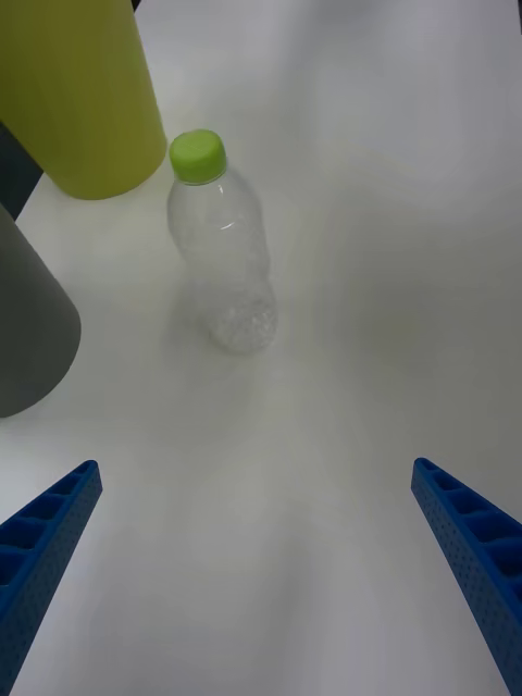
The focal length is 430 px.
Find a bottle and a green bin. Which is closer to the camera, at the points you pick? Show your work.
Bottle: at (224, 261), depth ≈ 28.7 cm
Green bin: at (76, 99), depth ≈ 41.4 cm
Compare the depths: 28.7 < 41.4
Answer: bottle
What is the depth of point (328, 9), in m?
0.666
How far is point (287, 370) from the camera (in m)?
0.396
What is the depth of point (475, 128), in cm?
51.1
